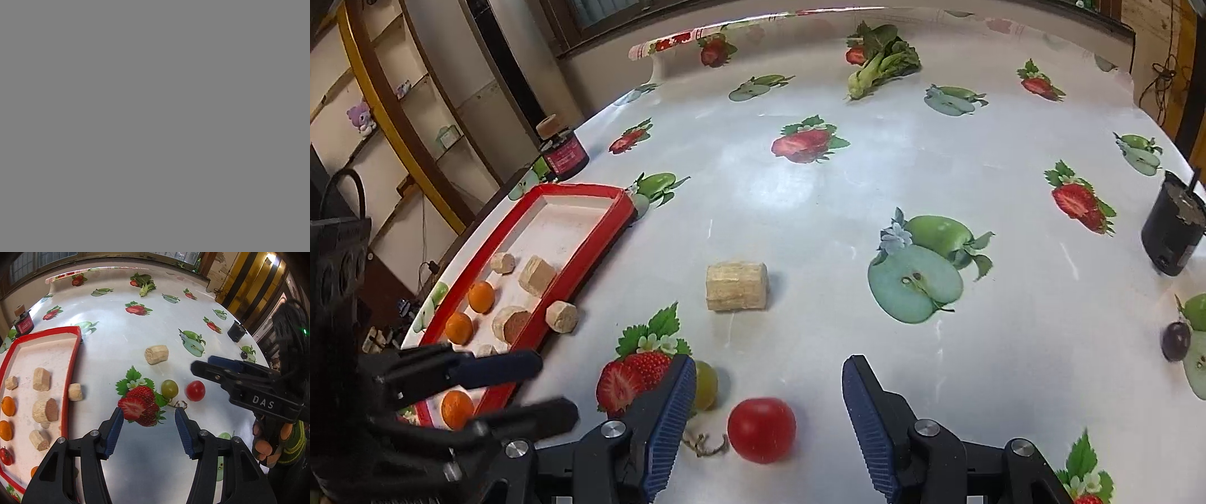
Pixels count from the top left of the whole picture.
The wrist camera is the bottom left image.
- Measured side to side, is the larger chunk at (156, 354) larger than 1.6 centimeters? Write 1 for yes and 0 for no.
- 1
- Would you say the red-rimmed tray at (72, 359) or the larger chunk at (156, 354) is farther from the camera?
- The more distant is the larger chunk.
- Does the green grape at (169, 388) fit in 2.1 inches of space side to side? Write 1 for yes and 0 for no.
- 1
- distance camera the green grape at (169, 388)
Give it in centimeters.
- About 16.6 centimeters from the camera.
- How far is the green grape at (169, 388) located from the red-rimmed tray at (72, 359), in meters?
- About 0.148 meters apart.
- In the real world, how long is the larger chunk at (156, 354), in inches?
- I make the larger chunk at (156, 354) about 1.6 inches.
